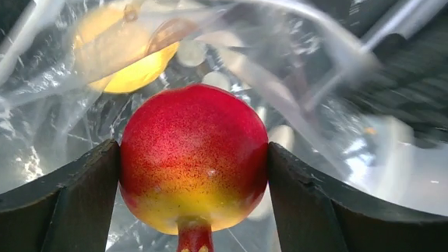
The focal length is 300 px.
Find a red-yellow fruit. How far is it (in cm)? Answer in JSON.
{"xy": [191, 140], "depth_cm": 12.0}
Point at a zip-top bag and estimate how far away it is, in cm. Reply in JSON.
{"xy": [12, 121], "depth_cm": 27.4}
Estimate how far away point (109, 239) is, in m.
0.31
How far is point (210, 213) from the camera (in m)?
0.12
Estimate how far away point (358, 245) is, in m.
0.07
